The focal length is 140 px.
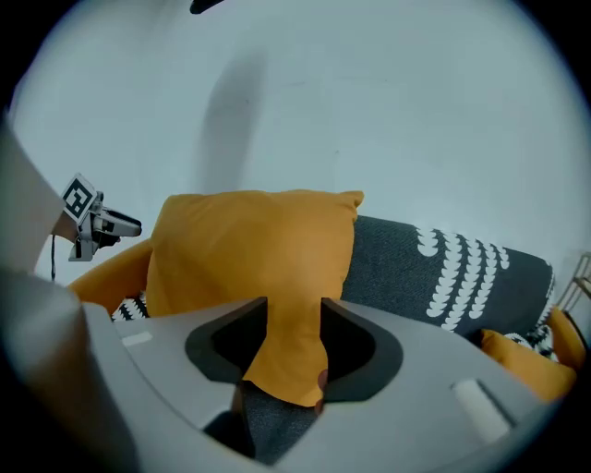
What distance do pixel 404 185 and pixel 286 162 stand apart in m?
0.258

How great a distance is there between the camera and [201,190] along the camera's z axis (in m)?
0.445

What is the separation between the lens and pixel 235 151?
1.121 ft

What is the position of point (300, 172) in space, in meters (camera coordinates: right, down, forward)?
(0.012, -0.135, 0.302)

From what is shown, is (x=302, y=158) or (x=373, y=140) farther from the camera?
(x=302, y=158)

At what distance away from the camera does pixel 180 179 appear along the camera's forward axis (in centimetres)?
47.7

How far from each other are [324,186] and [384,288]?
0.245 m

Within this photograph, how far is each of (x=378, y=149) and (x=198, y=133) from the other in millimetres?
548

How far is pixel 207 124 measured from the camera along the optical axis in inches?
13.36

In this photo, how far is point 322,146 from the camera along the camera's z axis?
264 millimetres

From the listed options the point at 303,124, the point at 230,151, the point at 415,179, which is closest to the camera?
the point at 415,179

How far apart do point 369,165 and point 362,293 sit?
0.837 ft

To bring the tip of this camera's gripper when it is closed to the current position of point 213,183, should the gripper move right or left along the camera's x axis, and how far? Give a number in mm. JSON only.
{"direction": "left", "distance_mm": 264}

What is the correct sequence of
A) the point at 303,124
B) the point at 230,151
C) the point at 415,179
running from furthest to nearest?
1. the point at 230,151
2. the point at 303,124
3. the point at 415,179

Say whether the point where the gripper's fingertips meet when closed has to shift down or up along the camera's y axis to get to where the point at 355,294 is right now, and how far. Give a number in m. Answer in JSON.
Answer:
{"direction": "down", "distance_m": 0.073}

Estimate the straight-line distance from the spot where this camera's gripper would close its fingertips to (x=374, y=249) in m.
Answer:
0.205

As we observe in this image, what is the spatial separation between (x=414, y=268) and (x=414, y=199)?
0.139m

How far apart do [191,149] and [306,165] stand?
450 millimetres

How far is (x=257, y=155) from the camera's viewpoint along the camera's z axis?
324 millimetres

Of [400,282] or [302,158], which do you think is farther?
[302,158]

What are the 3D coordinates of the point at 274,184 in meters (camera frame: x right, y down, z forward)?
(-0.052, -0.119, 0.335)

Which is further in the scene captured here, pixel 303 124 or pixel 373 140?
pixel 303 124

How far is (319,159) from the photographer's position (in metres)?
0.277

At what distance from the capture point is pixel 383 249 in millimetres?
234

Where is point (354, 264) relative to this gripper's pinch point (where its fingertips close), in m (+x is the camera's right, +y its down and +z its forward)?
(0.120, 0.010, 0.147)

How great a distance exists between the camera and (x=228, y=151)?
350 mm

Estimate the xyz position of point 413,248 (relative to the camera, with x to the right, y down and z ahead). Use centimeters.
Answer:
(22.0, 3.2, 21.4)
